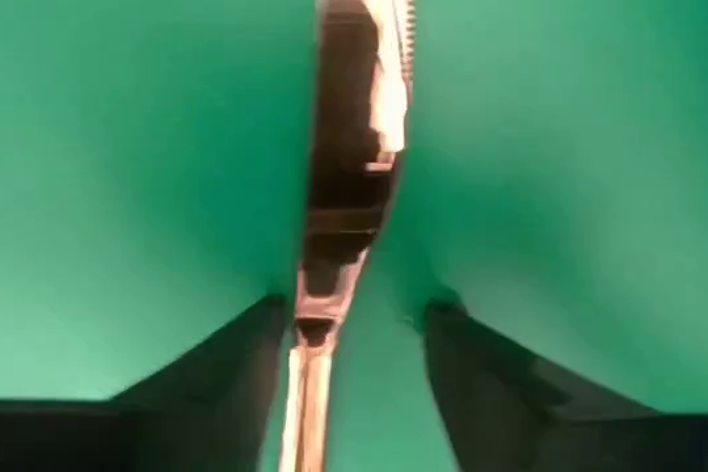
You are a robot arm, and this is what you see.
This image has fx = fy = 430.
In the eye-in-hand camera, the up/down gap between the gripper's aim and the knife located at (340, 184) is 3.4 cm up.
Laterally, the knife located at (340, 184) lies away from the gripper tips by 0.4 cm to the left.
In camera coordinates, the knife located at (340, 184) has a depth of 9.4 cm.
